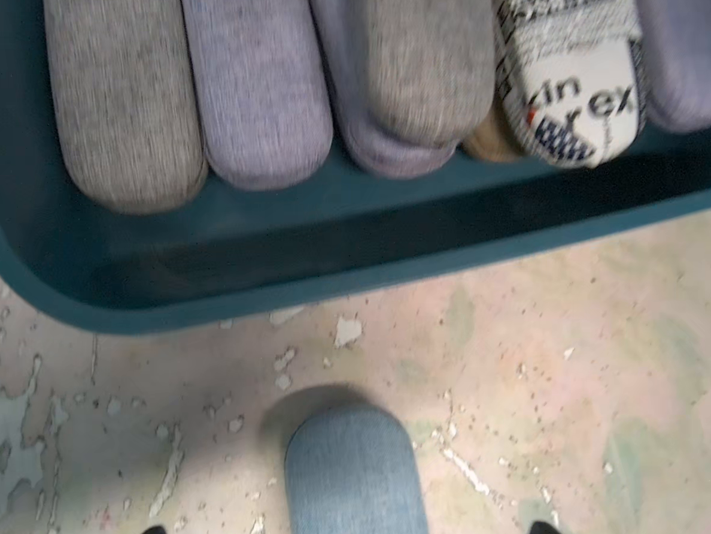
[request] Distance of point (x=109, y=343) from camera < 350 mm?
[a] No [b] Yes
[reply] [b]
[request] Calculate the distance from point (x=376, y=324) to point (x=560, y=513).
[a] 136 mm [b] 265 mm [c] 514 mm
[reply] [a]
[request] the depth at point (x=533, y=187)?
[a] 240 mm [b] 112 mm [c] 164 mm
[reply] [a]
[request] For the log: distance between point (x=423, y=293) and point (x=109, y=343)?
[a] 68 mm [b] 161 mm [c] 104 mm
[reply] [b]
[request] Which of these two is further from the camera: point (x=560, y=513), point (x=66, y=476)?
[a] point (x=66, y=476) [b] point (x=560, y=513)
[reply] [b]
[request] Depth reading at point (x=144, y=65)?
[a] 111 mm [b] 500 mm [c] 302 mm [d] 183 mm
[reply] [d]
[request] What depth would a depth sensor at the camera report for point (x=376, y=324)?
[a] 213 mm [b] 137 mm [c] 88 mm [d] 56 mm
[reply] [a]
